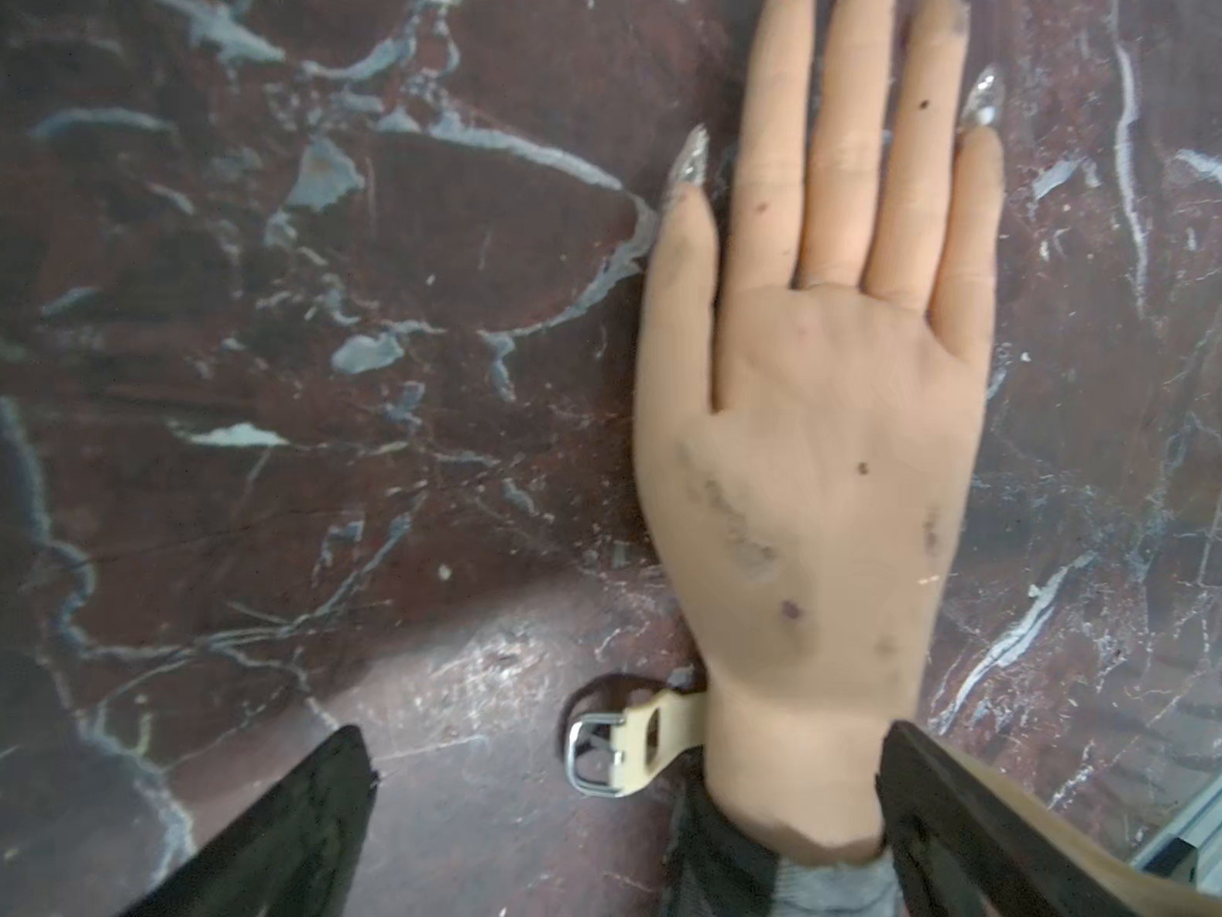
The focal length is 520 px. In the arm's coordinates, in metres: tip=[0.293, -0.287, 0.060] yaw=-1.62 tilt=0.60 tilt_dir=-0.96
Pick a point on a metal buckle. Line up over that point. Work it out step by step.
Metal buckle: pixel (591, 721)
Going straight down, the gripper lands at: (542, 646)
Gap right in the picture ≈ 0.013 m
Gap up in the picture ≈ -0.023 m
Picture right, in the arm's axes = (cos(yaw), sin(yaw)) = (cos(-1.62), sin(-1.62)) = (-0.049, -0.999)
Picture up, in the arm's axes = (-sin(yaw), cos(yaw)) = (0.999, -0.049)
Move = gap right × picture right + gap up × picture up = 0.013 × (-0.049, -0.999) + (-0.023) × (0.999, -0.049) = (-0.024, -0.012) m
New position = tip + move = (0.293, -0.287) + (-0.024, -0.012) = (0.269, -0.299) m
Distance to move = √((-0.024)² + (-0.012)²) = 0.027 m
Lined up already (within 0.02 m)? 0.027 ≥ 0.02, so no
